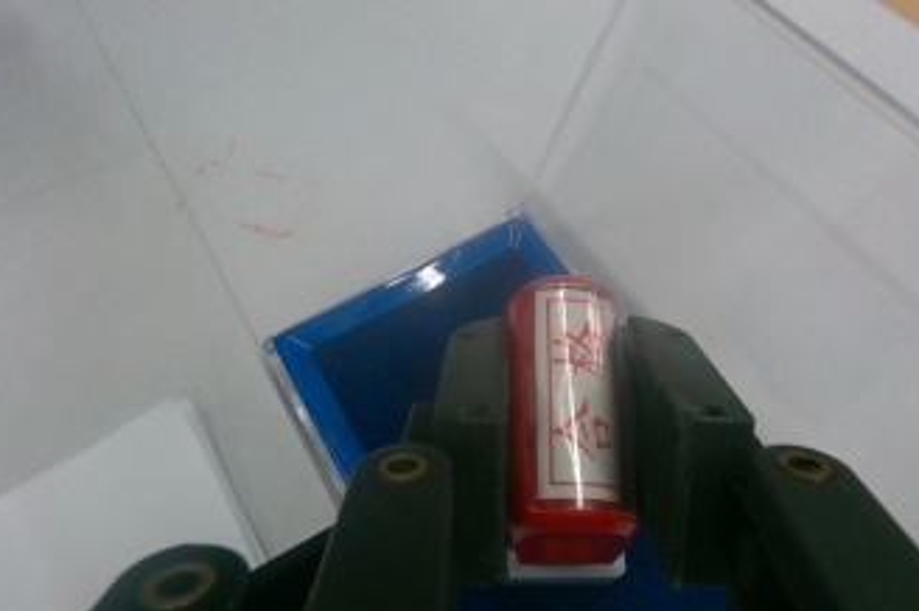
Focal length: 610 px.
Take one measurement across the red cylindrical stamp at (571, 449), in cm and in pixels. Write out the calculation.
Physical span ≈ 4.5 cm
Endpoints: (569, 278), (573, 564)
Apparent span = √((573 - 569)² + (564 - 278)²) = 286 px
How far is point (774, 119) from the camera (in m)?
0.23
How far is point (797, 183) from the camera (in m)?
0.22
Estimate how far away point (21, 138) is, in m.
0.22
